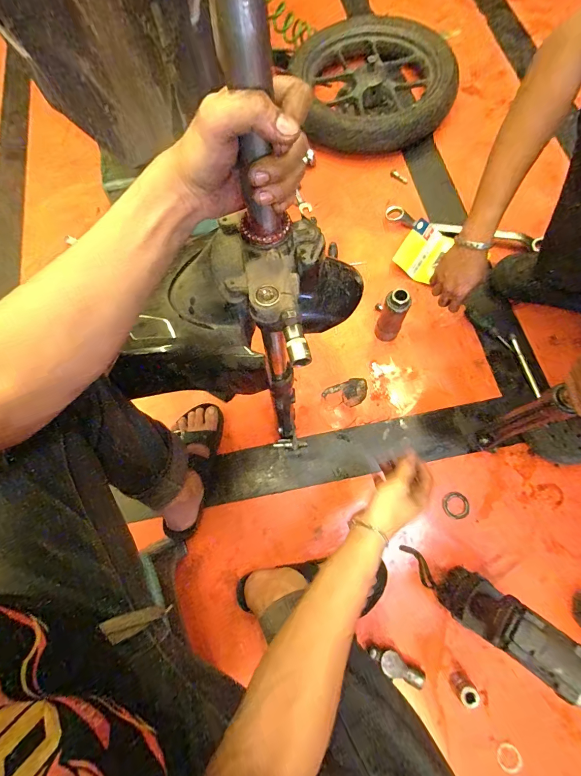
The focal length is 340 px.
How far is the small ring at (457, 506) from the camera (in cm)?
67.0
